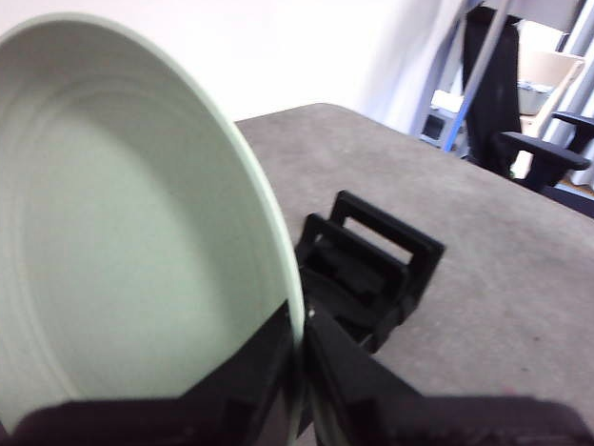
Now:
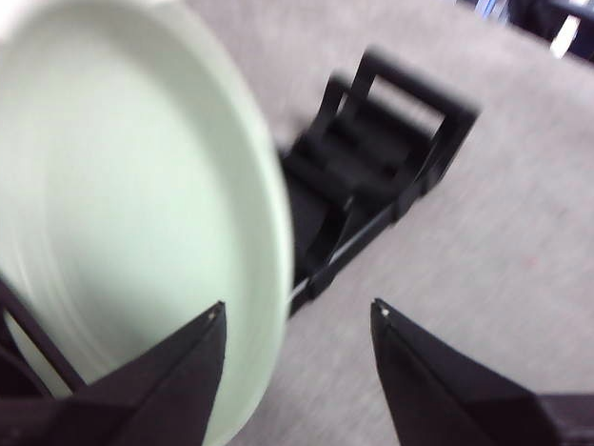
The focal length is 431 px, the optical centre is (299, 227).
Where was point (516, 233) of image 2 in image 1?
[494, 362]
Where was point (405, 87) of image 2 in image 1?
[376, 222]
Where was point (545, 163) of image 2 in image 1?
[515, 289]
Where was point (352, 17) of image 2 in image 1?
[328, 156]
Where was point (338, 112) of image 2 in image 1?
[316, 244]
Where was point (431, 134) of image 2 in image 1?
[404, 265]
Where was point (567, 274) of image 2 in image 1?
hidden
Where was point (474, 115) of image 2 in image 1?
[441, 249]
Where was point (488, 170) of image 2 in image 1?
[461, 296]
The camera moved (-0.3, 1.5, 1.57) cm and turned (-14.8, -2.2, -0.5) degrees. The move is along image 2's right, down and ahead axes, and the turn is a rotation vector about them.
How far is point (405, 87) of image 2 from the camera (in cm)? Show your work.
Same point in image 1: (376, 222)
Lens distortion: small
Corrected for the turn = (376, 222) rotated by (14.8, 2.2, 0.5) degrees = (397, 108)
Parallax in y = 108 − 87 = 21 px
Pixels from centre = 108 − 227 = -119 px
Depth = (focal length × move down − pixels from centre × move ahead) ÷ parallax = (431 × 1.5 − (-119) × 1.57) ÷ 21 = (646.5 − (-186.83)) ÷ 21 = 833.33 ÷ 21 = 39.7 cm
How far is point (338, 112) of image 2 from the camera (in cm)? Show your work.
Same point in image 1: (316, 244)
Lens distortion: small
Corrected for the turn = (316, 244) rotated by (14.8, 2.2, 0.5) degrees = (334, 131)
Parallax in y = 131 − 112 = 19 px
Pixels from centre = 131 − 227 = -96 px
Depth = (focal length × move down − pixels from centre × move ahead) ÷ parallax = (431 × 1.5 − (-96) × 1.57) ÷ 19 = (646.5 − (-150.72)) ÷ 19 = 797.22 ÷ 19 = 42.0 cm
